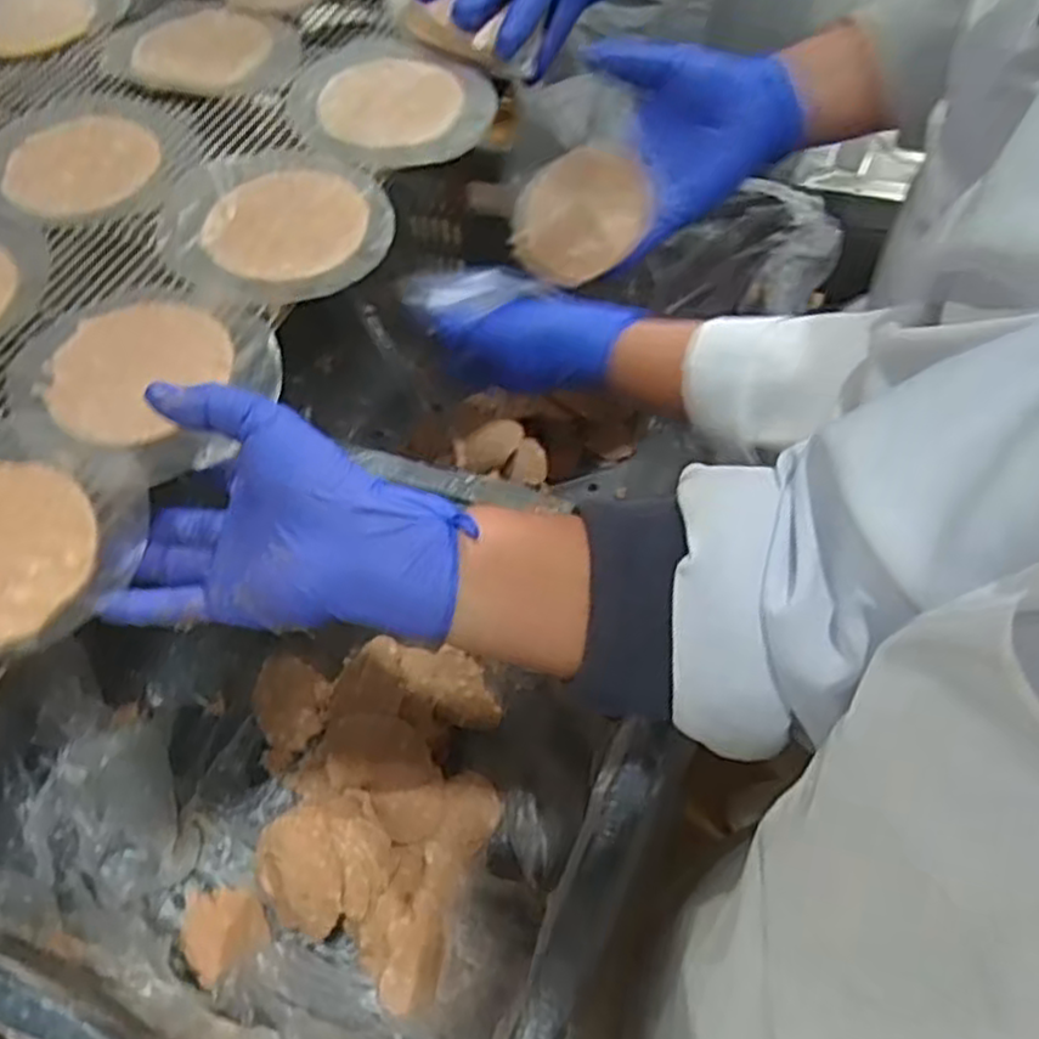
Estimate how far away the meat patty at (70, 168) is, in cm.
49.3
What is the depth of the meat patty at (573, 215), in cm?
56.1
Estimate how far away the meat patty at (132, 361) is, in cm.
40.8
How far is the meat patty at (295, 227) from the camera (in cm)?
45.8
